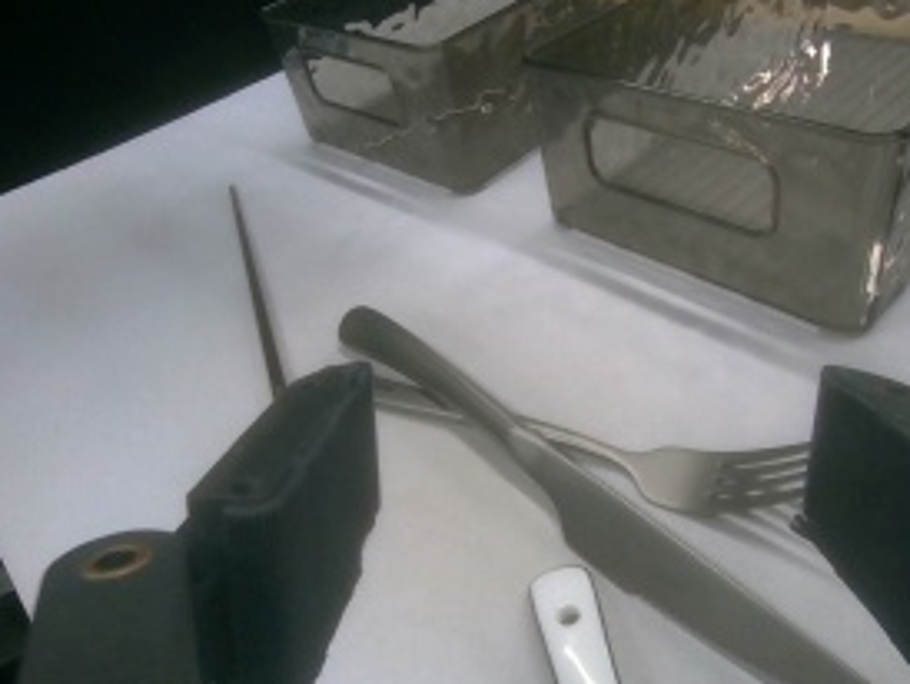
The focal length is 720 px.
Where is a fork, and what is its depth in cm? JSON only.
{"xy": [689, 469], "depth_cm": 22.3}
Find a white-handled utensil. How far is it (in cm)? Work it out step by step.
Position in the image: (579, 662)
Edges: (557, 676), (611, 660)
Apparent size = sqrt((611 - 557)^2 + (676 - 660)^2) = 56 px
Actual size: about 1.4 cm
Distance from the camera = focal length * actual size / apparent size = 720 * 1.4 / 56 = 18.0 cm
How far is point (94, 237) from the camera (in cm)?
40.4
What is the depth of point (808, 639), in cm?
18.0
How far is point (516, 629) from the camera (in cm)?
19.6
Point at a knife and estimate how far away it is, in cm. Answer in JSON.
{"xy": [606, 519], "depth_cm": 21.4}
